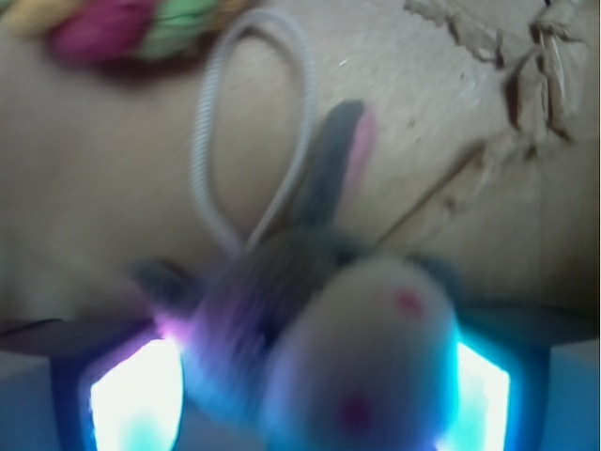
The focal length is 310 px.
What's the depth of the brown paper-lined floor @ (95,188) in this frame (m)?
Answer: 0.067 metres
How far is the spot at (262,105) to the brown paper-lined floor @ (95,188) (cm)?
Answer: 4.1 centimetres
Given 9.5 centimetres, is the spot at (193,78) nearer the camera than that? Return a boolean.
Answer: true
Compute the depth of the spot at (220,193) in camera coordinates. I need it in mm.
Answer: 66 millimetres
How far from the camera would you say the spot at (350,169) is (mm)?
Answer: 65 millimetres
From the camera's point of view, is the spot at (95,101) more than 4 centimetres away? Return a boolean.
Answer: true
